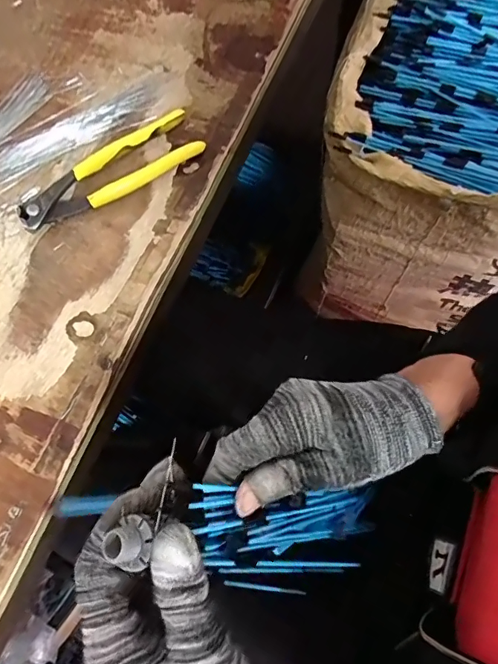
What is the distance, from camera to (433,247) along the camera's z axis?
1.939 ft

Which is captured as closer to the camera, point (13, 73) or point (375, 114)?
point (13, 73)

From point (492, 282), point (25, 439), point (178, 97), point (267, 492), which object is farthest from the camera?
point (492, 282)

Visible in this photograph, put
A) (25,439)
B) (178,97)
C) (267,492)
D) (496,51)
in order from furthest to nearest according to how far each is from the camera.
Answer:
(496,51) > (178,97) > (25,439) > (267,492)

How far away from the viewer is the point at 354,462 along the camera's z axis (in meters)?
0.26

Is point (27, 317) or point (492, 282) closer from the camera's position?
point (27, 317)

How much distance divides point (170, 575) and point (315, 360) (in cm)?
29.0

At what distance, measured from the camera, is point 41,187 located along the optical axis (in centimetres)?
42.2

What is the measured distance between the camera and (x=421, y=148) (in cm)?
50.5

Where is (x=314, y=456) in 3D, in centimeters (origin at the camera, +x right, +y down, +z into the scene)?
(3.7, 7.0, 26.6)

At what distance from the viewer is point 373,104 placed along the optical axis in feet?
1.67

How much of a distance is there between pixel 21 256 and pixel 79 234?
5.2cm

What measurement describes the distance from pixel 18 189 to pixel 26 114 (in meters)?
0.08

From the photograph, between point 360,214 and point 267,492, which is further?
point 360,214

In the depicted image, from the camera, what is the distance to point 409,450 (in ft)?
0.90

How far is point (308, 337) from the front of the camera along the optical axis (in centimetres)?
47.1

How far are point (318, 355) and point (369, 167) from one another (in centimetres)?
20.1

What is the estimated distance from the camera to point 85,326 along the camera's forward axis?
38.5cm

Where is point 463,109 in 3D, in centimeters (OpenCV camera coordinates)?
(22.3, -23.1, 49.7)

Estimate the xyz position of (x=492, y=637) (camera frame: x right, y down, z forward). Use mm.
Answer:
(122, 153, 236)

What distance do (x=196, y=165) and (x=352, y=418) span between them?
260 mm

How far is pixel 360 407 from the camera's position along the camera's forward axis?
0.27 metres

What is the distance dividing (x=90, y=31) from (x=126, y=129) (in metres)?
0.12
